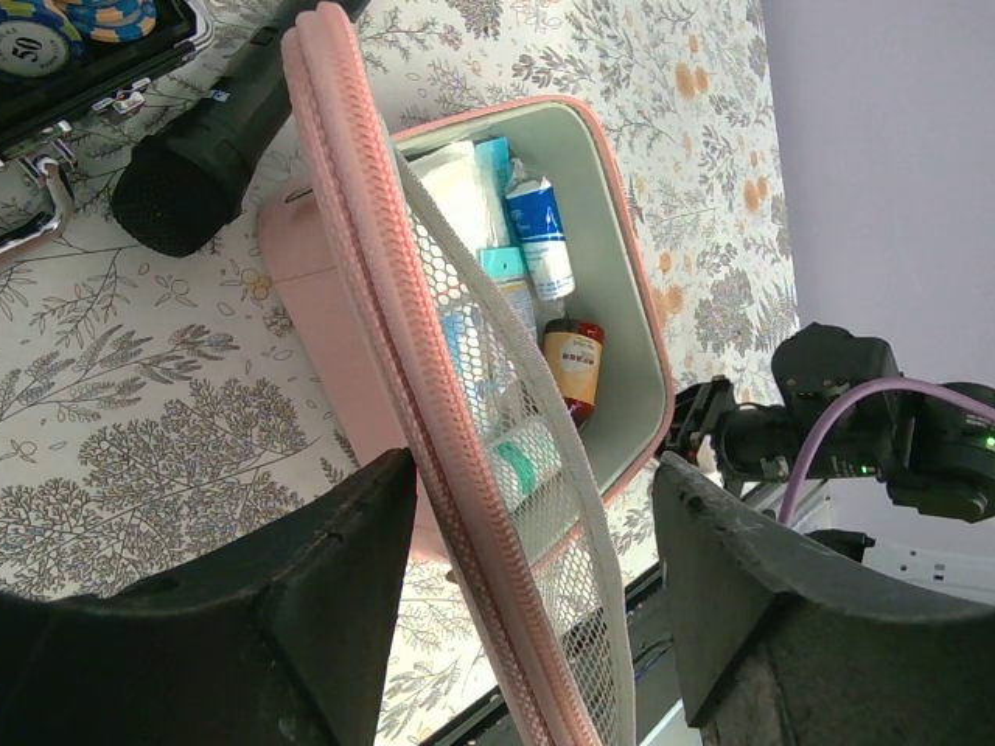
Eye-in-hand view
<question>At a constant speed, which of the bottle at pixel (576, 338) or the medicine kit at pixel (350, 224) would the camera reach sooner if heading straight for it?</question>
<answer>the medicine kit</answer>
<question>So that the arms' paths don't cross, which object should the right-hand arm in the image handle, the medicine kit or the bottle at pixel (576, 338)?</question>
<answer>the bottle</answer>
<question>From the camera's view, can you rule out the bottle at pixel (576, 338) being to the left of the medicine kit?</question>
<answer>yes</answer>
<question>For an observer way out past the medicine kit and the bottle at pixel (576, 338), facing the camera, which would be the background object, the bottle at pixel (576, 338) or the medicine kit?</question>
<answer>the medicine kit</answer>
